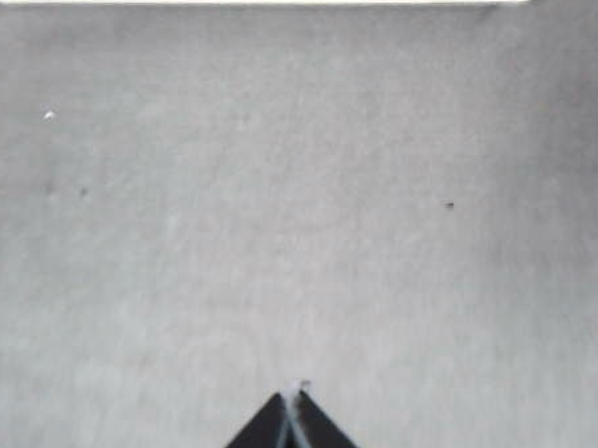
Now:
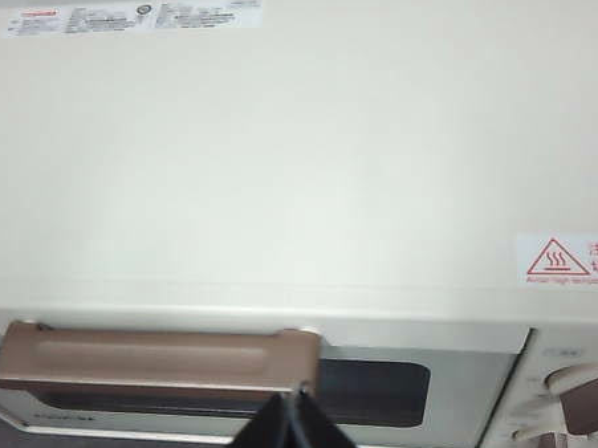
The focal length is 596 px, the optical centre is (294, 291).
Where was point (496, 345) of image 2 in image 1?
out of view
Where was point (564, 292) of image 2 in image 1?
out of view
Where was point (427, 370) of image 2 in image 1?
out of view
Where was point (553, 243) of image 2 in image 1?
out of view
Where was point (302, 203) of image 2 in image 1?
out of view
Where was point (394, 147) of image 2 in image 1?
out of view
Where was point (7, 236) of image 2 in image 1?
out of view
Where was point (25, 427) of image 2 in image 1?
out of view
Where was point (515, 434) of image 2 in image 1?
out of view
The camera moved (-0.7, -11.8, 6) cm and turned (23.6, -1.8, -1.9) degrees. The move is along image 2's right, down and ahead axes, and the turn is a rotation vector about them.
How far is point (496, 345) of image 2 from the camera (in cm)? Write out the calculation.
In image 1: out of view, so can't triangulate
Estimated depth ≈ 23.5 cm
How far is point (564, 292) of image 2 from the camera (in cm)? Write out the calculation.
In image 1: out of view, so can't triangulate
Estimated depth ≈ 21.9 cm
